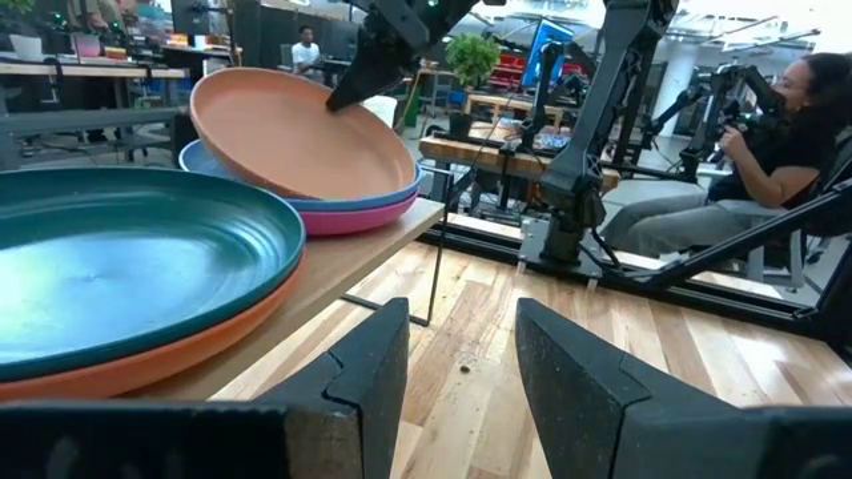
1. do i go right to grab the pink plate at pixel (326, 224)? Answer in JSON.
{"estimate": false}
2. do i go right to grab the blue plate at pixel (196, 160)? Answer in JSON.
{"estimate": false}
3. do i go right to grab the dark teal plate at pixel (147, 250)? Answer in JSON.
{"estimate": false}
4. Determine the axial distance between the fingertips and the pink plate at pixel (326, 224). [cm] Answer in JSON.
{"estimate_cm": 19.6}
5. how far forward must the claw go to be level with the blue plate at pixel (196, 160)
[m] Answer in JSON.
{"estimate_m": 0.248}
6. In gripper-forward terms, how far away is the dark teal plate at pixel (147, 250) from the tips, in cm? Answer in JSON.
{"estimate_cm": 12.6}
